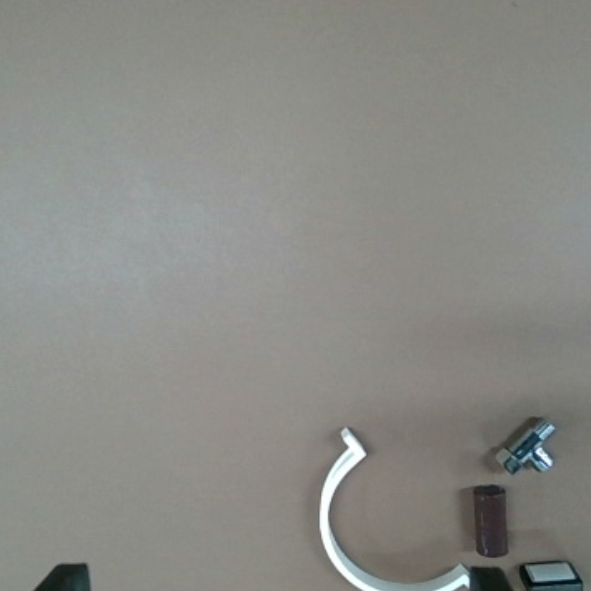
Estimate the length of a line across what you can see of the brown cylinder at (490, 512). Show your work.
True size: about 6.7 cm
Endpoints: (489, 485), (492, 556)
Size in the image = sqrt((492 - 489)^2 + (556 - 485)^2) = 71 px
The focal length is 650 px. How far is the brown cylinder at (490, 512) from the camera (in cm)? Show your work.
Depth = focal length * true size / size in the image = 650 * 6.7 / 71 = 61.3 cm
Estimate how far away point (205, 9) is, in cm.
55.9
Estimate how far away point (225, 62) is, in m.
0.56
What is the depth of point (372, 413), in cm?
60.3
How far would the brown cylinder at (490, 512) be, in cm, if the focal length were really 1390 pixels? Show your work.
Depth = focal length * true size / size in the image = 1390 * 6.7 / 71 = 131.2 cm
